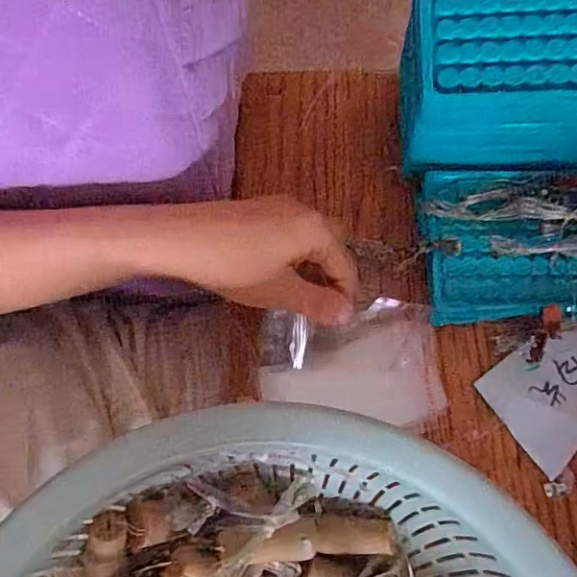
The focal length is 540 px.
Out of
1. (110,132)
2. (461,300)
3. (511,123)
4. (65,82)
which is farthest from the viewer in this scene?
(461,300)

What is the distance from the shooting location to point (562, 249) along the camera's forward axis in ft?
1.084

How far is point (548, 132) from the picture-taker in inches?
12.39

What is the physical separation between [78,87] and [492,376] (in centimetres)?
28.0

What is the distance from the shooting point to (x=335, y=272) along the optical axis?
30.1 centimetres

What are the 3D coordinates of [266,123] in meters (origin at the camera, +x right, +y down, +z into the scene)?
(-0.016, -0.118, 0.387)

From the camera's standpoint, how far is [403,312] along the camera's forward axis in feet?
1.137

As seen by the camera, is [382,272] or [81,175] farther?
[382,272]

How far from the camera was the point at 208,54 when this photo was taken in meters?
0.280

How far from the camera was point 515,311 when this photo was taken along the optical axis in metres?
0.339

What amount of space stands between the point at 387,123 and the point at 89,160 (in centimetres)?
21.1

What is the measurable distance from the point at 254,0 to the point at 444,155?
3.148 ft

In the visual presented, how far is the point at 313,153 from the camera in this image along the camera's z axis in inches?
15.16

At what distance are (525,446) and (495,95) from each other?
0.206m

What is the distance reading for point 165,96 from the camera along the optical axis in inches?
9.56

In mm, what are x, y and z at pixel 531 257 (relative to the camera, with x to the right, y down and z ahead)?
(153, -19, 339)

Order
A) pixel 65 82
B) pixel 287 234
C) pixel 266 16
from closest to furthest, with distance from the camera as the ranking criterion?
pixel 65 82, pixel 287 234, pixel 266 16

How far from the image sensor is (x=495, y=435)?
0.330 meters

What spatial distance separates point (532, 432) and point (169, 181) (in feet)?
0.854

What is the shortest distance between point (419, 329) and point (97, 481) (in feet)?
0.697

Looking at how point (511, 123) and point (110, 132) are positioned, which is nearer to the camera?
point (110, 132)

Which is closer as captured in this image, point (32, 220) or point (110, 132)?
point (110, 132)

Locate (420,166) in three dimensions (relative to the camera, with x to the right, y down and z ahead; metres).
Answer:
(0.087, -0.080, 0.356)
